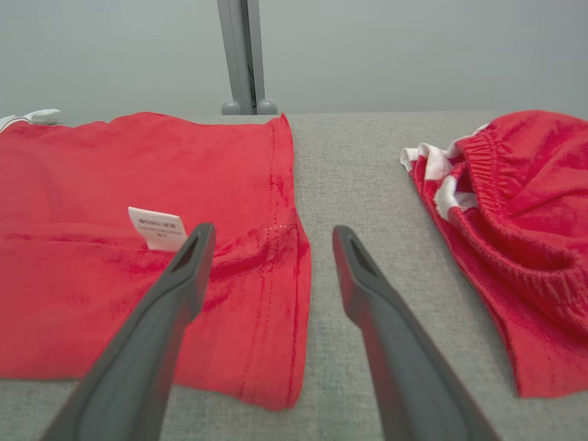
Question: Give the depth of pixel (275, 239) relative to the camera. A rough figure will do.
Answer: about 0.16 m

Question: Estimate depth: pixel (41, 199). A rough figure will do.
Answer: about 0.20 m

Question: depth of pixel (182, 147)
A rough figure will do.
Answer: about 0.24 m

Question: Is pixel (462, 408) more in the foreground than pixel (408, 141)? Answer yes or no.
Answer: yes

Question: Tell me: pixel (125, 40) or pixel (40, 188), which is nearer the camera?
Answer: pixel (40, 188)

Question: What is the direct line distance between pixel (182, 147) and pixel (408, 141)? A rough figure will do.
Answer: about 0.19 m

